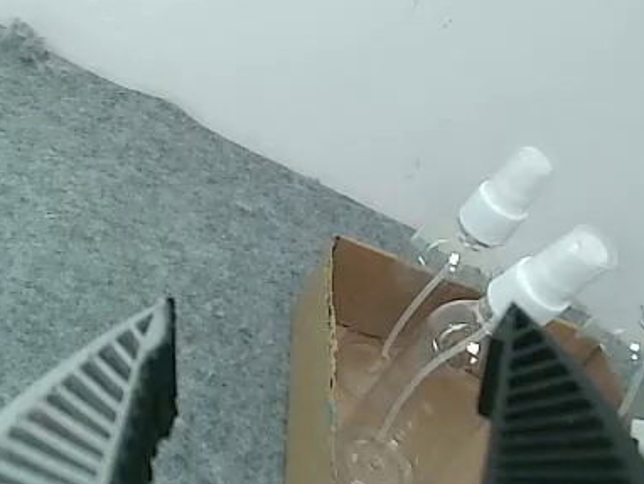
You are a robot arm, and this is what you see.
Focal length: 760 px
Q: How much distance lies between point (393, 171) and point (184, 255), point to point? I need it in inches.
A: I get 6.7 inches.
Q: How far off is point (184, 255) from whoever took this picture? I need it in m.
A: 0.400 metres or so.
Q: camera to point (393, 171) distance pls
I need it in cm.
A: About 50.6 centimetres.
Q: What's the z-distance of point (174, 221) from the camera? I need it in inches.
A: I'd say 16.4 inches.
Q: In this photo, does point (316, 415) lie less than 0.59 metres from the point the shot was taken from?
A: Yes.
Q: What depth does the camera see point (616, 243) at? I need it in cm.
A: Its depth is about 51.3 centimetres.
